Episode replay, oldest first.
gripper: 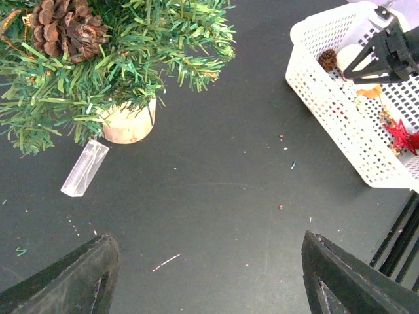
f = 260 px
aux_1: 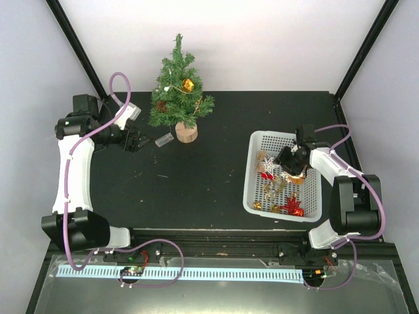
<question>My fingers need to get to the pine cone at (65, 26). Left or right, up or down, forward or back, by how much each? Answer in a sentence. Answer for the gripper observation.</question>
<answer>The end effector reaches the pine cone at (65, 26) with its fingertips after moving 9 cm to the left, 8 cm up and 10 cm forward.</answer>
